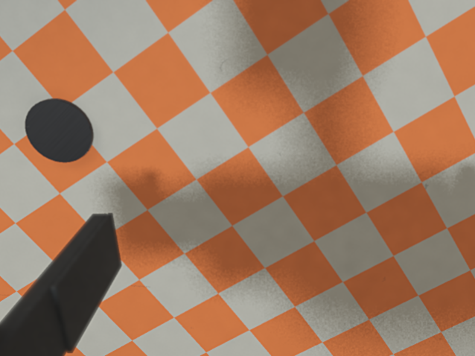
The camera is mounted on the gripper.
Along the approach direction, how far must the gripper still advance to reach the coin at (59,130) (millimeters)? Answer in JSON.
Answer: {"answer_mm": 44}
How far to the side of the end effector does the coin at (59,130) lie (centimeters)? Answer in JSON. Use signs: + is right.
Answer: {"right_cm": -8.3}
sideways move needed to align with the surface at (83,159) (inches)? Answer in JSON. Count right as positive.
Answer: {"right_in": -3.0}
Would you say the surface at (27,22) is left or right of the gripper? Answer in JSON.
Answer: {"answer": "left"}
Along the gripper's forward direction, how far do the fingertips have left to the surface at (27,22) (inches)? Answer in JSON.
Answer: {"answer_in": 1.8}
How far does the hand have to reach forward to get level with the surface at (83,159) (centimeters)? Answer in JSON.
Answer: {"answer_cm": 4.6}
